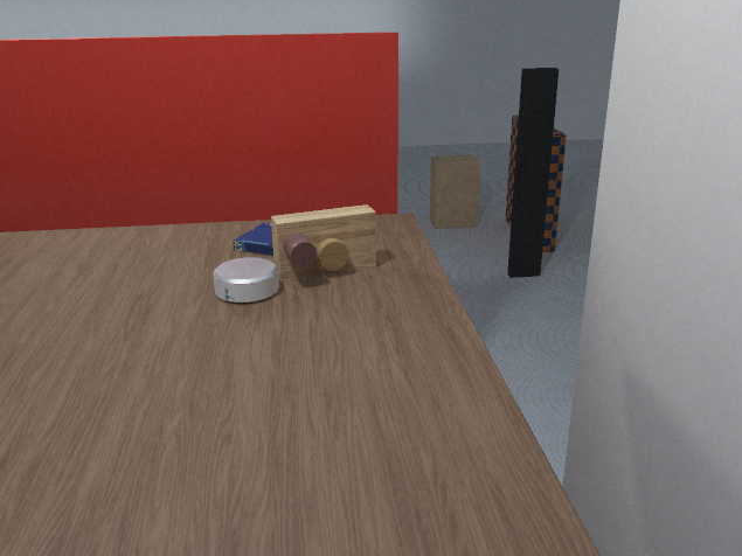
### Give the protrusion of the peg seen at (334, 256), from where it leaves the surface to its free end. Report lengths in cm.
Roughly 1.5 centimeters.

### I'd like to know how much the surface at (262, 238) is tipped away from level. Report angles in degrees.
Roughly 2°.

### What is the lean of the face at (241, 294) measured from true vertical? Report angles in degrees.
Roughly 0°.

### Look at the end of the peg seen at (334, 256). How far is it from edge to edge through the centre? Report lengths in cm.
Roughly 4.3 centimeters.

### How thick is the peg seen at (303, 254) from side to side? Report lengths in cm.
Roughly 3.6 centimeters.

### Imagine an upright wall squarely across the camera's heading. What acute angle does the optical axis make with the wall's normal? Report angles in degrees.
Roughly 23°.

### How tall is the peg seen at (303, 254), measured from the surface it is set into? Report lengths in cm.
Roughly 4.2 centimeters.

